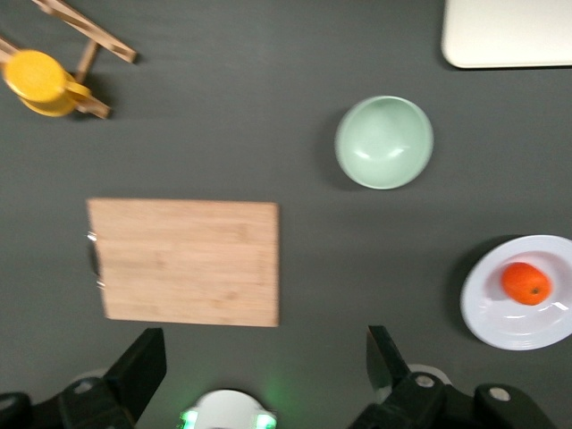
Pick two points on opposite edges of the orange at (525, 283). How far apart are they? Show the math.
Physical size ≈ 6.2 cm
Edge pixels: (515, 299), (536, 268)
Size in the image = √((536 - 515)² + (299 - 268)²) = 37 px
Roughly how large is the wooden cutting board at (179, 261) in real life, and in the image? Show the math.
Physical size ≈ 33.1 cm
Edge pixels: (99, 260), (277, 264)
Size in the image = √((277 - 99)² + (264 - 260)²) = 178 px
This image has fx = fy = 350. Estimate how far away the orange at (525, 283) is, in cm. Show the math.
Depth = focal length · physical size / size in the image = 350 · 6.2 / 37 = 58.6 cm
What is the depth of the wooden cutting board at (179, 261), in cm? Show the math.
Depth = focal length · physical size / size in the image = 350 · 33.1 / 178 = 65.1 cm
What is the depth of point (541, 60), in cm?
50.8
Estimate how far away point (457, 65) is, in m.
0.515
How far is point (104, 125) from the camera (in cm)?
57.7
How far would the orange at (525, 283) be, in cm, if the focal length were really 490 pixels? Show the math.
Depth = focal length · physical size / size in the image = 490 · 6.2 / 37 = 82.1 cm
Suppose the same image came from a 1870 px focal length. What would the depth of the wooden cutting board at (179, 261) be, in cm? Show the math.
Depth = focal length · physical size / size in the image = 1870 · 33.1 / 178 = 347.7 cm
